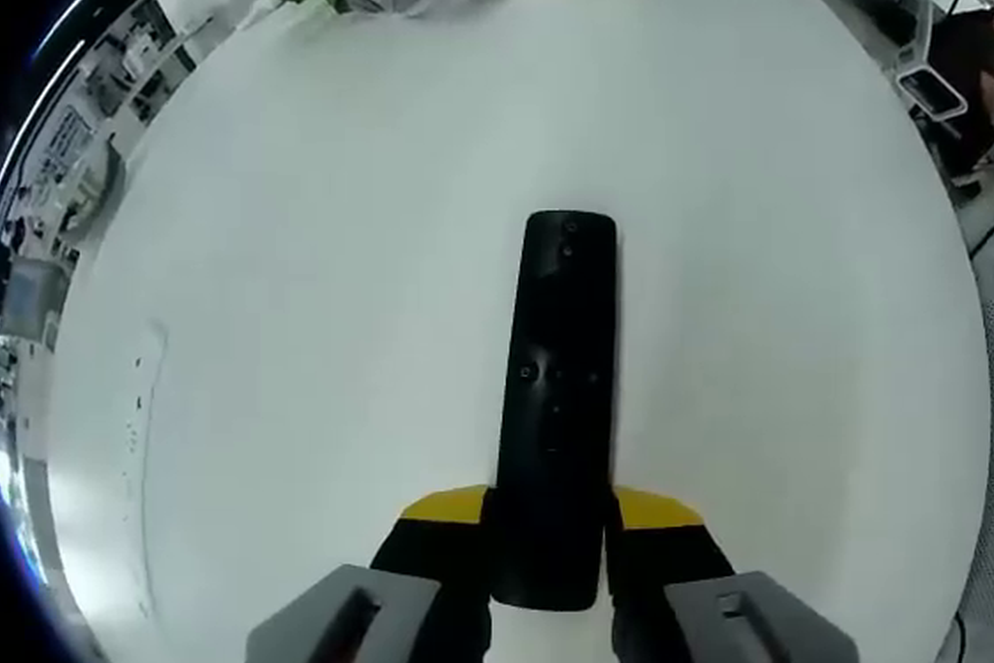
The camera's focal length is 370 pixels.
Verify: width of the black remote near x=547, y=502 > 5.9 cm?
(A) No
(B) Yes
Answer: (A) No
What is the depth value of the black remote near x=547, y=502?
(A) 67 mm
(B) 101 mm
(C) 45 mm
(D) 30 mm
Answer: (B) 101 mm
